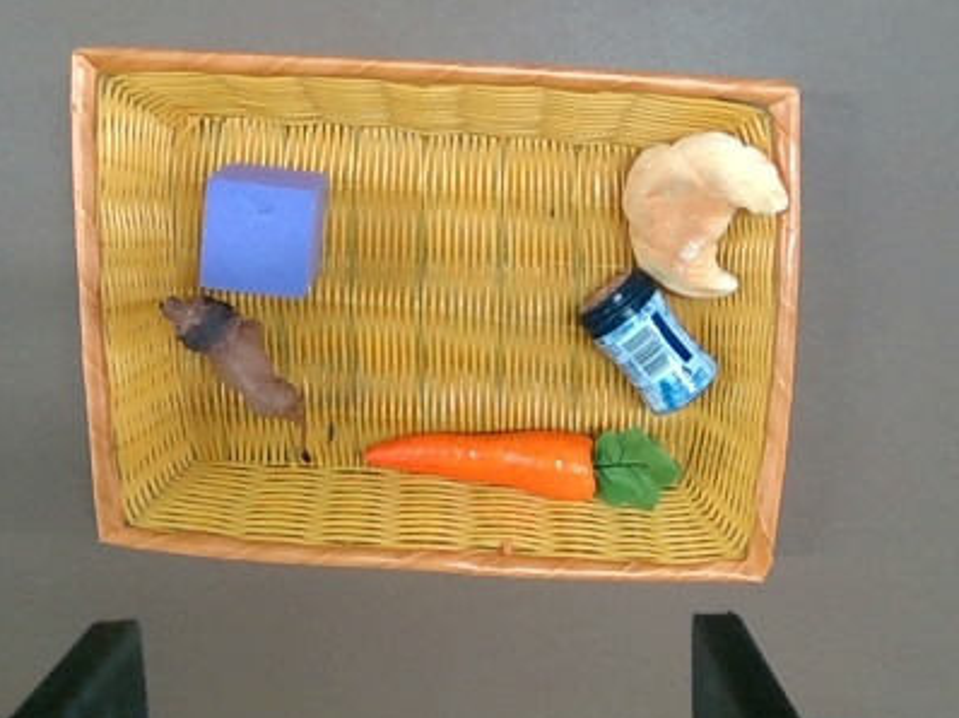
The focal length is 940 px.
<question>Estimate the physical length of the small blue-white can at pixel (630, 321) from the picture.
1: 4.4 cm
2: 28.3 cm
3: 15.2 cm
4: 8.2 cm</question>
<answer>4</answer>
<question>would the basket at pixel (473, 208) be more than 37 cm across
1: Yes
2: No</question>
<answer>2</answer>
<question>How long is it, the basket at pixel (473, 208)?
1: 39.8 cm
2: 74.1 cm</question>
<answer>1</answer>
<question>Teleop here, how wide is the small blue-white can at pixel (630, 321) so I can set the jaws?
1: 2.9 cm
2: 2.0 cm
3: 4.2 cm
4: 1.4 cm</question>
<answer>3</answer>
